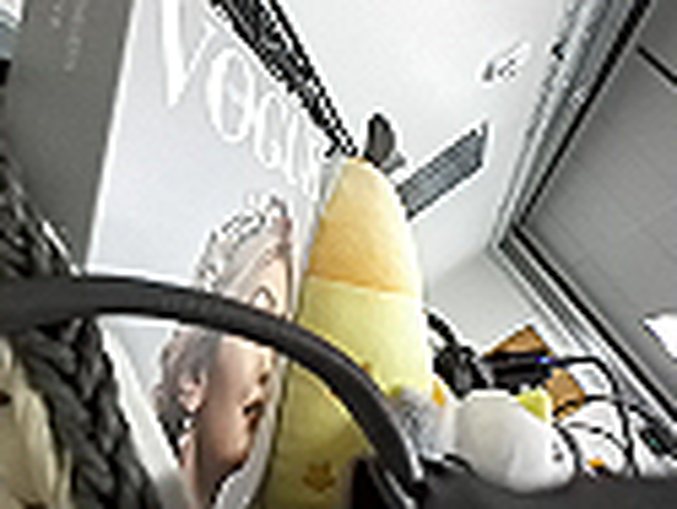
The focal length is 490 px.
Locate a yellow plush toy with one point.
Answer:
(354, 311)

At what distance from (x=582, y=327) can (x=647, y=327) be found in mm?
527

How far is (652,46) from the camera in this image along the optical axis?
1.823 meters

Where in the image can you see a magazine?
[208,219]

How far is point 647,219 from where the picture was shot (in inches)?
99.52

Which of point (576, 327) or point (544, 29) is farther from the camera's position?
point (576, 327)

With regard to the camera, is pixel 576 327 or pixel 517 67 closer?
pixel 517 67

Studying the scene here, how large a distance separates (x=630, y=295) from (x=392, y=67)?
2.732 m

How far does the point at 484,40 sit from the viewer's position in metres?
1.272

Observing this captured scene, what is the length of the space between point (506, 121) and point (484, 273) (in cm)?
223.7

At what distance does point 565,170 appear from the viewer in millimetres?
2887

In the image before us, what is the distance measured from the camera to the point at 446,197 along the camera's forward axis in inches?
87.95

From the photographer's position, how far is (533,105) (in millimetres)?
1840

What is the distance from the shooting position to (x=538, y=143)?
2177mm

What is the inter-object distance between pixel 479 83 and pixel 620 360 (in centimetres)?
308.3

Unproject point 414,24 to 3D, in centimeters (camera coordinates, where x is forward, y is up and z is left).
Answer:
(105.4, 48.6, -15.8)

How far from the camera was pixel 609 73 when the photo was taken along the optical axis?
6.803ft

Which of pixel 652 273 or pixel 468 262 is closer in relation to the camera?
pixel 652 273

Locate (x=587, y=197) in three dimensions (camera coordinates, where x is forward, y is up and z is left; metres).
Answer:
(2.887, 0.320, -1.406)
